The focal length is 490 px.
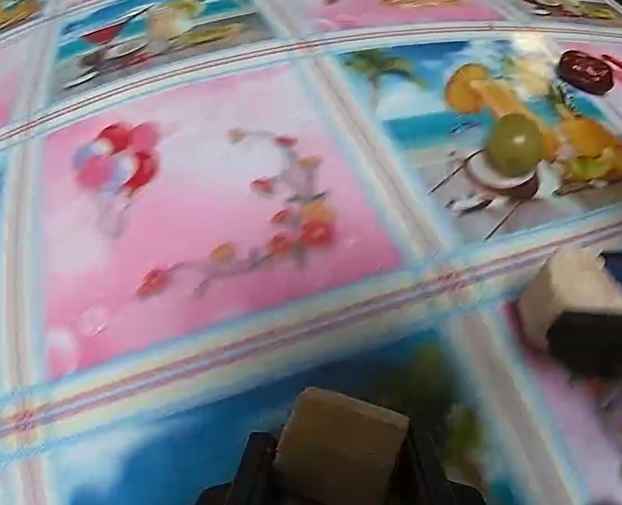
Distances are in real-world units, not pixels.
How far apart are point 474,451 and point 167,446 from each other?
0.087 meters

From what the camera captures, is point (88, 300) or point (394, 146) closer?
point (88, 300)

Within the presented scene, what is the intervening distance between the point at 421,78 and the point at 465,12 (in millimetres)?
96

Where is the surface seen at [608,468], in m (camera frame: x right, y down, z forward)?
(0.091, 0.063, 0.116)

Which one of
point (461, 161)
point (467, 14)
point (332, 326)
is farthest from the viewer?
point (467, 14)

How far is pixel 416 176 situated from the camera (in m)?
0.183

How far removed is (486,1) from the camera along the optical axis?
0.289 metres

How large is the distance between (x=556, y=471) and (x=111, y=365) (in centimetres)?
13.9

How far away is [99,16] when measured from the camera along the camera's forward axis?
283 millimetres

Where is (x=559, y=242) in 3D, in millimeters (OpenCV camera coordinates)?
(93, -6, 166)

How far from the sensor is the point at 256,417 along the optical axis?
0.130 m

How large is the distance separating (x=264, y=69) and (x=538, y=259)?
15.4 centimetres

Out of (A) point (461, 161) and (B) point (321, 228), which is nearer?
(B) point (321, 228)

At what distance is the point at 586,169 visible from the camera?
190mm

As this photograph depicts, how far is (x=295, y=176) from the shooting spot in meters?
0.183

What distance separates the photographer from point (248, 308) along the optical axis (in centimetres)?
15.0

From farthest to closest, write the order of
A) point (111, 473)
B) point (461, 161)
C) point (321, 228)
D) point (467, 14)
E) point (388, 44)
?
point (467, 14) > point (388, 44) > point (461, 161) > point (321, 228) > point (111, 473)

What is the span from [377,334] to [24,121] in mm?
207

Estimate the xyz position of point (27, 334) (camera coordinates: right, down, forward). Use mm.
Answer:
(-98, 25, 145)

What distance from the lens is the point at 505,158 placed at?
17.6cm

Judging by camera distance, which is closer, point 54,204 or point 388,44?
point 54,204

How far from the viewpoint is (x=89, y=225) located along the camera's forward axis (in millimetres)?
172

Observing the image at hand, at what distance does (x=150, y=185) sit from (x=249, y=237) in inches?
1.94
